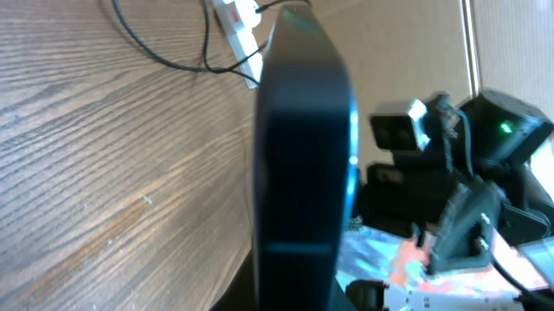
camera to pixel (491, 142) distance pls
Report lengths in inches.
I'd say 10.6 in.
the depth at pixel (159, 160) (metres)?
Somewhere near 0.331 m.
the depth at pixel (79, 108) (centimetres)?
Its depth is about 26.1 cm.
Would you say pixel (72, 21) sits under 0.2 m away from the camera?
no
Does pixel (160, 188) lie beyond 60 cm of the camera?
no
